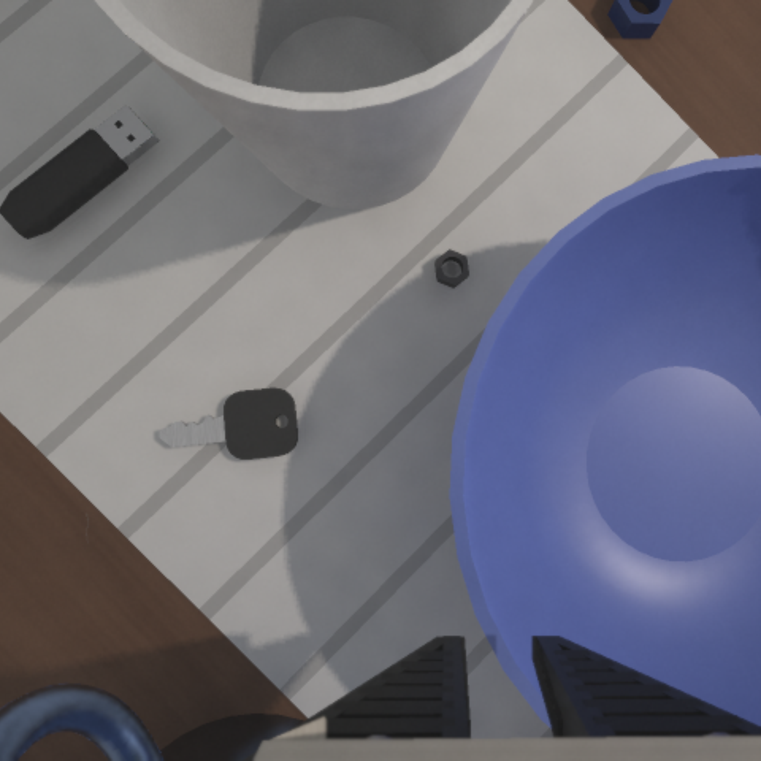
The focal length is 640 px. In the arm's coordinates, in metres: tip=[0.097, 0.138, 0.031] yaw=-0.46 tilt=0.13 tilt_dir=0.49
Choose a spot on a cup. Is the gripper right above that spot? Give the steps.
Cup: pixel (330, 54)
Where the gripper would land: (489, 626)
Offset right in the image ~ -0.042 m
Offset up in the image ~ 0.154 m
Image right, in the arm's axes = (cos(yaw), sin(yaw)) = (cos(-0.46), sin(-0.46)) = (0.896, -0.444)
Image up, in the arm's axes = (-sin(yaw), cos(yaw)) = (0.444, 0.896)
Move = offset right * image right + offset up * image up = -0.042 * (0.896, -0.444) + 0.154 * (0.444, 0.896) = (0.031, 0.157) m
Target = tip + move = (0.097, 0.138) + (0.031, 0.157) = (0.128, 0.295) m
Distance to move = sqrt(0.031**2 + 0.157**2) = 0.160 m
Lined up (within 0.02 m)? 0.160 >= 0.02, so no
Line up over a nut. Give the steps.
Nut: pixel (458, 260)
Where the gripper would land: (489, 626)
Offset right in the image ~ -0.002 m
Offset up in the image ~ 0.093 m
Image right, in the arm's axes = (cos(yaw), sin(yaw)) = (cos(-0.46), sin(-0.46)) = (0.896, -0.444)
Image up, in the arm's axes = (-sin(yaw), cos(yaw)) = (0.444, 0.896)
Move = offset right * image right + offset up * image up = -0.002 * (0.896, -0.444) + 0.093 * (0.444, 0.896) = (0.040, 0.084) m
Target = tip + move = (0.097, 0.138) + (0.040, 0.084) = (0.137, 0.222) m
Distance to move = sqrt(0.040**2 + 0.084**2) = 0.093 m
Lined up to begin with (within 0.02 m)? 0.093 >= 0.02, so no
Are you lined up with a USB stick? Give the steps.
USB stick: pixel (76, 173)
Where the gripper would land: (489, 626)
Offset right in the image ~ -0.112 m
Offset up in the image ~ 0.113 m
Image right, in the arm's axes = (cos(yaw), sin(yaw)) = (cos(-0.46), sin(-0.46)) = (0.896, -0.444)
Image up, in the arm's axes = (-sin(yaw), cos(yaw)) = (0.444, 0.896)
Move = offset right * image right + offset up * image up = -0.112 * (0.896, -0.444) + 0.113 * (0.444, 0.896) = (-0.050, 0.151) m
Target = tip + move = (0.097, 0.138) + (-0.050, 0.151) = (0.047, 0.289) m
Distance to move = sqrt((-0.050)**2 + 0.151**2) = 0.159 m
Lined up (within 0.02 m)? 0.159 >= 0.02, so no
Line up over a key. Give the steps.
Key: pixel (244, 425)
Where the gripper would land: (489, 626)
Offset right in the image ~ -0.064 m
Offset up in the image ~ 0.042 m
Image right, in the arm's axes = (cos(yaw), sin(yaw)) = (cos(-0.46), sin(-0.46)) = (0.896, -0.444)
Image up, in the arm's axes = (-sin(yaw), cos(yaw)) = (0.444, 0.896)
Move = offset right * image right + offset up * image up = -0.064 * (0.896, -0.444) + 0.042 * (0.444, 0.896) = (-0.039, 0.066) m
Target = tip + move = (0.097, 0.138) + (-0.039, 0.066) = (0.058, 0.204) m
Distance to move = sqrt((-0.039)**2 + 0.066**2) = 0.077 m
Lined up to begin with (within 0.02 m)? 0.077 >= 0.02, so no
